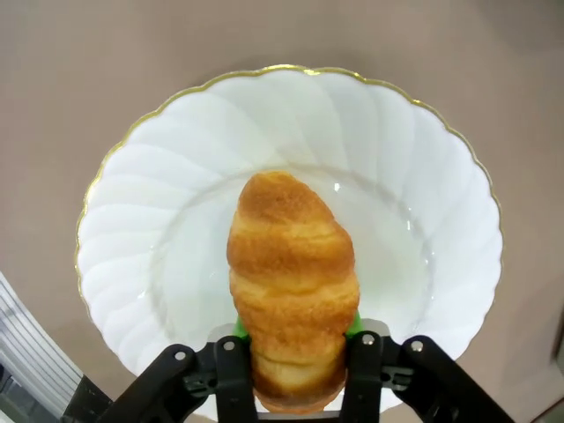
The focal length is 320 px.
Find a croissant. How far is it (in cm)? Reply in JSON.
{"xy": [292, 264], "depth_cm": 9.9}
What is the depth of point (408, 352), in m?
0.09
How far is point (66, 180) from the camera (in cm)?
13.0
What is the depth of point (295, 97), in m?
0.11
